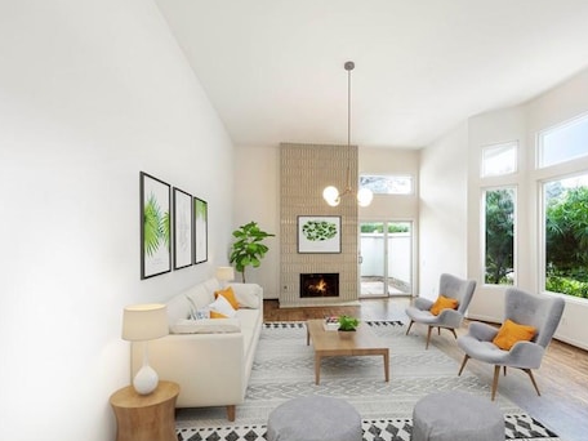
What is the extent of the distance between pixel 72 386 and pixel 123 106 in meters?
1.91

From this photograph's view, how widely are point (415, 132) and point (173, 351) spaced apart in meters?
5.98

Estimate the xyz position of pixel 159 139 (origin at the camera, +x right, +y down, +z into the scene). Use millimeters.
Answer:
(-1268, -753, 3247)

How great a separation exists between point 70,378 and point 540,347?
3.63m

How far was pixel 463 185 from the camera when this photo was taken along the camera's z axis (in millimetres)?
5860

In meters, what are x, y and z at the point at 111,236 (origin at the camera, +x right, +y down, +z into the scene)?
(-1.26, 0.12, 2.35)

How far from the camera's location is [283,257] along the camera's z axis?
7.37 metres

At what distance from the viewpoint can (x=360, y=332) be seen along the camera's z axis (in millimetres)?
3701

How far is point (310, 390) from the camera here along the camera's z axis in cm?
309

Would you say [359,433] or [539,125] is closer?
[359,433]

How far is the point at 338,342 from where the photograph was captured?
3.41 meters

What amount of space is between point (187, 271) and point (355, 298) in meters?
4.38

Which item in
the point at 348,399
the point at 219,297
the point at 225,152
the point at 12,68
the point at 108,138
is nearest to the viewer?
the point at 12,68

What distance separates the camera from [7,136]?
1516 mm

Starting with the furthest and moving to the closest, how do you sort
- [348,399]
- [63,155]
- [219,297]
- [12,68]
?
1. [219,297]
2. [348,399]
3. [63,155]
4. [12,68]

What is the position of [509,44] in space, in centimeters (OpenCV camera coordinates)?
(236, -191, 353)

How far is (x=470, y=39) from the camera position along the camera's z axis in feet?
11.4

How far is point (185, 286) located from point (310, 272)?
12.4ft

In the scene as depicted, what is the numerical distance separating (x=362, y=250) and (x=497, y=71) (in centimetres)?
475

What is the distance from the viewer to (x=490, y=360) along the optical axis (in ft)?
9.28

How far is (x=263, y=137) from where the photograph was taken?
702 centimetres

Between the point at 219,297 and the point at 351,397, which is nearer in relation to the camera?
the point at 351,397

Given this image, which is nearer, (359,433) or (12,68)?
(12,68)
